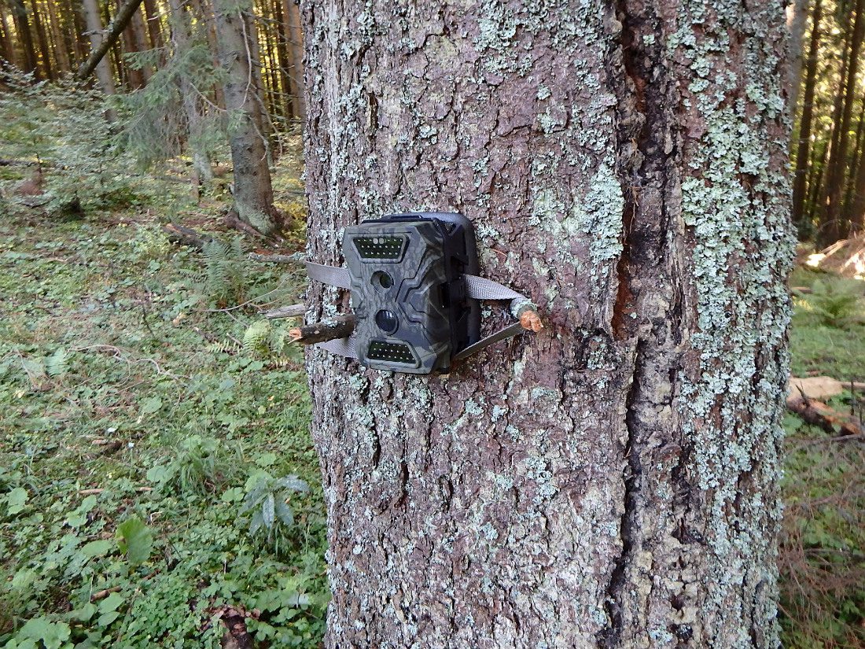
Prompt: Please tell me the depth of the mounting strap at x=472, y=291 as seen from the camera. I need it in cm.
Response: Seen from the camera, the mounting strap at x=472, y=291 lies at a depth of 61.9 centimetres.

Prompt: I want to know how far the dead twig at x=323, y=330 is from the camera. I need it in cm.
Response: The range from the camera to the dead twig at x=323, y=330 is 62.8 centimetres.

